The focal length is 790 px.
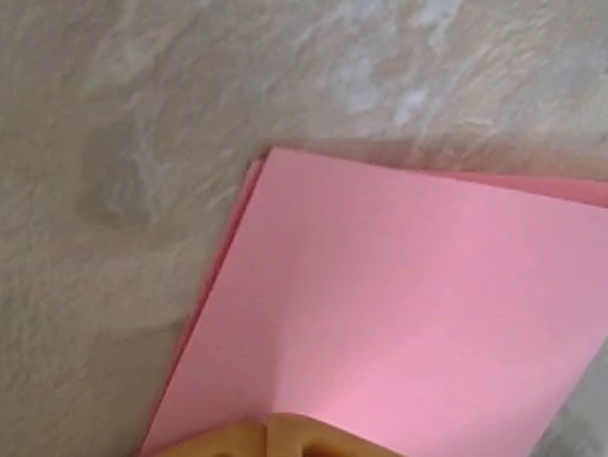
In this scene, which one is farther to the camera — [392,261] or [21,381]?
[392,261]

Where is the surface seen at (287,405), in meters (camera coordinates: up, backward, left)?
(-0.021, -0.098, 0.002)

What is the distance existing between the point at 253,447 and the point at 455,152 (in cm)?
4.0

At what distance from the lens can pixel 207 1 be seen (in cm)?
5.8

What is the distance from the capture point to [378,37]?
0.07 metres

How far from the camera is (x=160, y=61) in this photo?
5.9 cm

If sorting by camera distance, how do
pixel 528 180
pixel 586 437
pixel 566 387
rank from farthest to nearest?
pixel 586 437, pixel 566 387, pixel 528 180

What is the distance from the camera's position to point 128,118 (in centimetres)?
6.0

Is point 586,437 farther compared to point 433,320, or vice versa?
point 586,437

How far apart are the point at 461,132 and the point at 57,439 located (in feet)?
0.18

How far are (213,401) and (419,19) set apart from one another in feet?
0.15

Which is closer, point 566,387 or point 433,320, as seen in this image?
point 433,320

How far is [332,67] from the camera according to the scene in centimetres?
7.1

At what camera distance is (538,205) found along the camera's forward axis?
0.360 ft

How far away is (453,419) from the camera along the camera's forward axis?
0.13 m

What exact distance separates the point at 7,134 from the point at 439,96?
0.05 m

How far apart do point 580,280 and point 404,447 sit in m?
0.04

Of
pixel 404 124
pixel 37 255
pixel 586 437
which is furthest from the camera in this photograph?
pixel 586 437

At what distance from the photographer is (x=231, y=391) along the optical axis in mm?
89

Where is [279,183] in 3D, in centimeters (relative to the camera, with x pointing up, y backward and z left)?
(0.4, -7.5, 0.2)

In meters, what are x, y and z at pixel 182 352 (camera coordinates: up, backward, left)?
(-0.012, -0.080, 0.012)

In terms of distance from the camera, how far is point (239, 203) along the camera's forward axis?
0.07 meters

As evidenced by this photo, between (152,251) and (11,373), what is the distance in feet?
0.05
